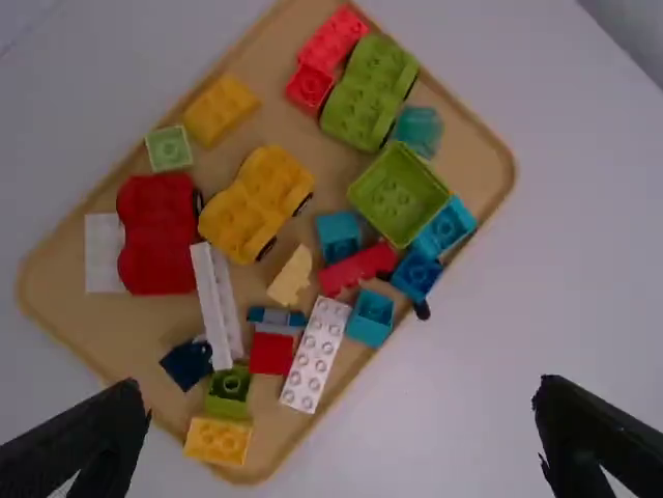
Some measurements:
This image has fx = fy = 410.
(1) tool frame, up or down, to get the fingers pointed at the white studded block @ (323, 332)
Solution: down
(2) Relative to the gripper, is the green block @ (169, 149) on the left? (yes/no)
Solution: yes
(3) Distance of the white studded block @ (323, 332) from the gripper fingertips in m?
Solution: roughly 0.252 m
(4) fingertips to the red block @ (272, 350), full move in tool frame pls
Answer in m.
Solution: left by 0.055 m, down by 0.141 m, forward by 0.188 m
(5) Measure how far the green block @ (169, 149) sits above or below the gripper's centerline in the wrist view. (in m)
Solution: up by 0.003 m
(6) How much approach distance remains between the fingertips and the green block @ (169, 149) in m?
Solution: roughly 0.262 m
